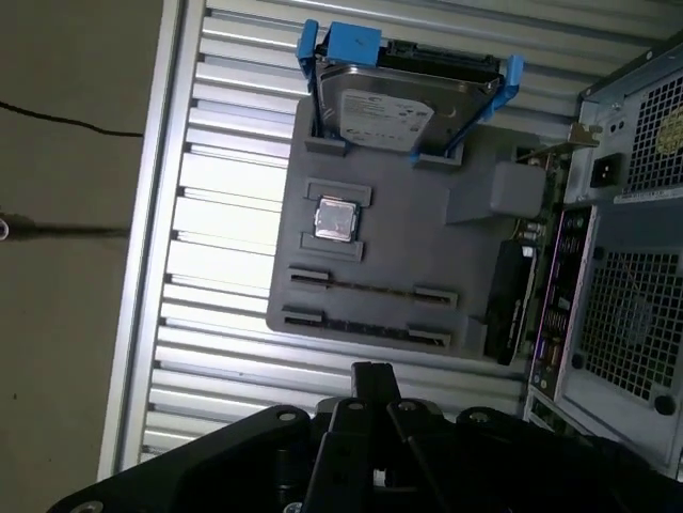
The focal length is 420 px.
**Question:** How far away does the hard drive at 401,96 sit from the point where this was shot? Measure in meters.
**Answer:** 0.246

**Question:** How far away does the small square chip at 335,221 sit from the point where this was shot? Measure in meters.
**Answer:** 0.358

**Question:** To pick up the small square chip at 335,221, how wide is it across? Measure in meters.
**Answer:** 0.035

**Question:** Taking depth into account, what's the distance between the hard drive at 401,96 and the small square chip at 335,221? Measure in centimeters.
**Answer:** 13.4

